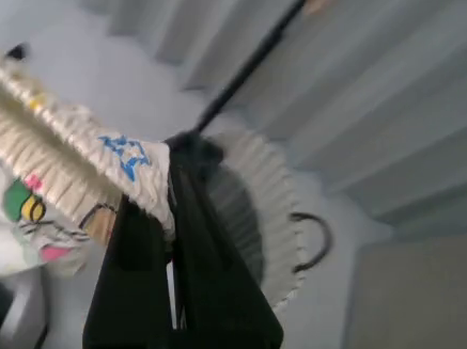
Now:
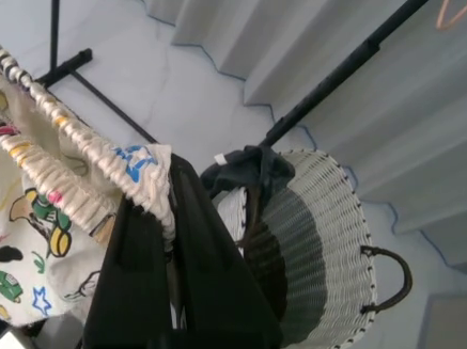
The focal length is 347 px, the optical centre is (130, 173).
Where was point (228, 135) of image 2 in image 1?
[169, 118]
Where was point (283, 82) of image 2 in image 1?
[215, 65]
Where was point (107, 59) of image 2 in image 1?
[44, 52]
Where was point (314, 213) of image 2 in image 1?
[250, 189]
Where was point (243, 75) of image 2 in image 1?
[177, 62]
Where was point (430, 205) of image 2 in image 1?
[351, 167]
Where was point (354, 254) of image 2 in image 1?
[284, 222]
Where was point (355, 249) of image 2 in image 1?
[284, 217]
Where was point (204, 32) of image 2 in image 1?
[136, 21]
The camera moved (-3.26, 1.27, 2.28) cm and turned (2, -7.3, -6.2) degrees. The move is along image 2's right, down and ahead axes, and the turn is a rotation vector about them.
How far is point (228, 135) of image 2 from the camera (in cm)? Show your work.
Same point in image 1: (169, 118)
Lens distortion: small
With the camera's turn undone = (169, 118) rotated by (-2, 7.3, 6.2) degrees = (220, 136)
Parallax in x = 220 - 228 = -8 px, too small to triangulate
Depth ≈ 136.3 cm
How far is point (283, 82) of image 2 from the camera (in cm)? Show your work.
Same point in image 1: (215, 65)
Lens distortion: small
With the camera's turn undone = (215, 65) rotated by (-2, 7.3, 6.2) degrees = (274, 86)
Parallax in x = 274 - 283 = -9 px, too small to triangulate
Depth ≈ 131.6 cm
